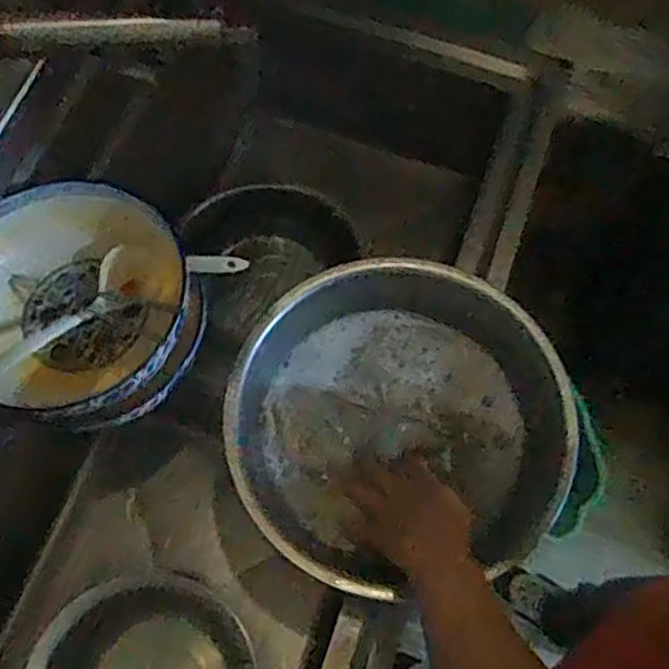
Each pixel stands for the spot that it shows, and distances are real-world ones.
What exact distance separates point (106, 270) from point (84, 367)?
10.3cm

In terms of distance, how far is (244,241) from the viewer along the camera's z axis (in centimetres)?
103.9

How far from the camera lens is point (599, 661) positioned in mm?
685

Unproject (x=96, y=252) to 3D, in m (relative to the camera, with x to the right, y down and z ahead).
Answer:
(-0.261, -0.090, 0.781)

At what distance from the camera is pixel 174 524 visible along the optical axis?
0.967 metres

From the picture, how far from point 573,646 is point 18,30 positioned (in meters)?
0.681

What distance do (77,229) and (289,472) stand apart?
0.346 meters

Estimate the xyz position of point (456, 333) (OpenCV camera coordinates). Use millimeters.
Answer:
(136, -1, 795)

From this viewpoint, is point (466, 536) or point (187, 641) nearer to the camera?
point (466, 536)

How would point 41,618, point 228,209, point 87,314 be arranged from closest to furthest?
1. point 87,314
2. point 41,618
3. point 228,209

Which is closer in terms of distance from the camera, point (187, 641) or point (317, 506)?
point (317, 506)

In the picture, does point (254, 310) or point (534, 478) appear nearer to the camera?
point (534, 478)

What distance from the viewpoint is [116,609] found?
0.887m

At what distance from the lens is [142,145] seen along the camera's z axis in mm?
1098

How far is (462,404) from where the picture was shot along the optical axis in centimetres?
76.9

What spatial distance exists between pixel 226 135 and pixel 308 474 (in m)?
0.600

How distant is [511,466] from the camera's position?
75.1 cm

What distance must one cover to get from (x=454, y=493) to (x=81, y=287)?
458 millimetres

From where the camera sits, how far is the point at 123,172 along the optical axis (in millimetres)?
1108

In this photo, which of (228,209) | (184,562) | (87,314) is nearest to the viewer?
(87,314)

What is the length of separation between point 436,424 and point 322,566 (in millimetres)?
206

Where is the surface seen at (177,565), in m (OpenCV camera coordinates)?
(-0.205, 0.303, 0.933)

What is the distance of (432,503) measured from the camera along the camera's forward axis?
744 mm
